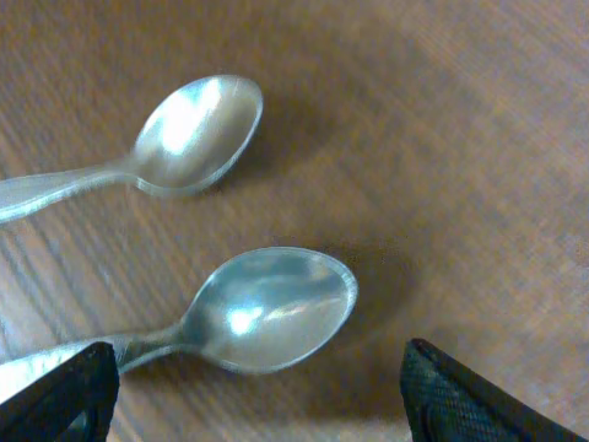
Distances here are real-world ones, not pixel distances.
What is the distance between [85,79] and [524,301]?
0.139 m

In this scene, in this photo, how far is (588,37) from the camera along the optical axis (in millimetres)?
130

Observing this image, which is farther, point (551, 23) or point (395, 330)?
point (551, 23)

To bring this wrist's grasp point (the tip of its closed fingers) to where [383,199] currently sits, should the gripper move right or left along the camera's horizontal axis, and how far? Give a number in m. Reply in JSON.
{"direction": "right", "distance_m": 0.033}

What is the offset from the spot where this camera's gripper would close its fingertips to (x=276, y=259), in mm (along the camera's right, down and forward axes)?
(4, -24, 6)

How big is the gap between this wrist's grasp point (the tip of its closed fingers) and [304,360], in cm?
1.5

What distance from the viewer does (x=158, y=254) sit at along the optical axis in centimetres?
10.6

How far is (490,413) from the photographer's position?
0.212ft

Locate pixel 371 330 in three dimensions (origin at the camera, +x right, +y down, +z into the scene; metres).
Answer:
(0.020, 0.029, 0.107)

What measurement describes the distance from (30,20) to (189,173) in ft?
0.250

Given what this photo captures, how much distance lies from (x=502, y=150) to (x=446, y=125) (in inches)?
0.69

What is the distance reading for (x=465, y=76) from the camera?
0.124 metres

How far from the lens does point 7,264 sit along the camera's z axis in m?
0.101

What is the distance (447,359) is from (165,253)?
72 millimetres

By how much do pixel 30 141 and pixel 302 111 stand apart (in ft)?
0.260

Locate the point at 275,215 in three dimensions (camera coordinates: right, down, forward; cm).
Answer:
(-0.6, -0.2, 11.1)

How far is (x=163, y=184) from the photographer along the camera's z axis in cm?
10.3

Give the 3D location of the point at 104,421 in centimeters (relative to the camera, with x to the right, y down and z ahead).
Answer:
(-4.4, 4.6, 8.7)

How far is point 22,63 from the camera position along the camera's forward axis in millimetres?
113

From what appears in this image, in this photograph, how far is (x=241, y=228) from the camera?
10.9 centimetres

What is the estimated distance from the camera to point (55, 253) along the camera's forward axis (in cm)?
10.3

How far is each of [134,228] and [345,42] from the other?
0.084 meters

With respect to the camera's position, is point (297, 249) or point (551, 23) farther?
point (551, 23)

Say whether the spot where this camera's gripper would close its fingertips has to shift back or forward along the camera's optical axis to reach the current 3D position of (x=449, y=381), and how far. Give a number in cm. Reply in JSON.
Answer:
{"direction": "back", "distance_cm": 1.8}
